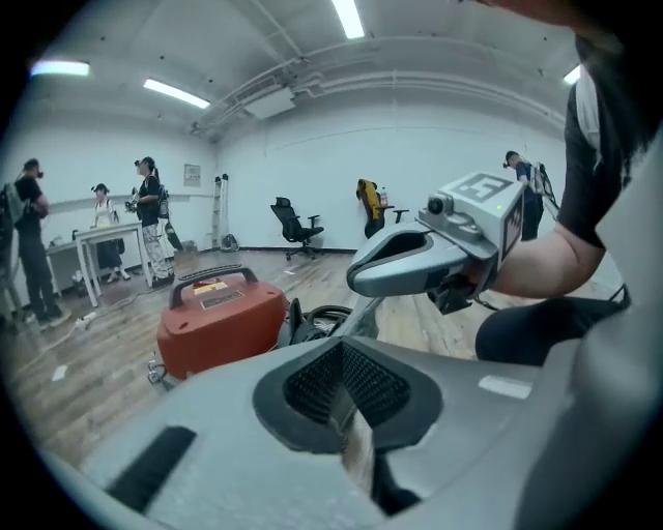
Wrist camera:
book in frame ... false
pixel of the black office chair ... (294,224)
